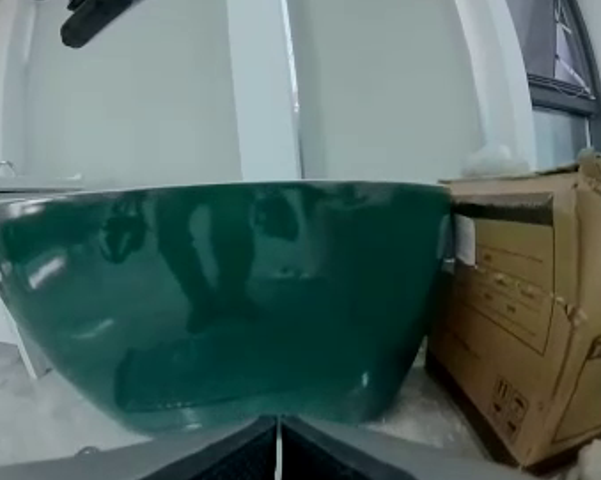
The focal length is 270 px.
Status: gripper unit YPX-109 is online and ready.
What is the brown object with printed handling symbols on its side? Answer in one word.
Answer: Box
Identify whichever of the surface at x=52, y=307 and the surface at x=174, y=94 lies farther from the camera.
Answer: the surface at x=174, y=94
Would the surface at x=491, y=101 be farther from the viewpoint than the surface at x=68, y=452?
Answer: yes
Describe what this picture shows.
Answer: A large glossy green tub stands beside a worn cardboard box in a room with pale panels behind, with dark gripper parts at the bottom edge.
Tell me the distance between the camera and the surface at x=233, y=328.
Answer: 40.4cm
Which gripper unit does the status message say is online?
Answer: YPX-109
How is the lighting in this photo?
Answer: The scene is brightly and fairly evenly lit, with glossy reflections on the shiny surface.
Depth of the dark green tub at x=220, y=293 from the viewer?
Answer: 39.0cm
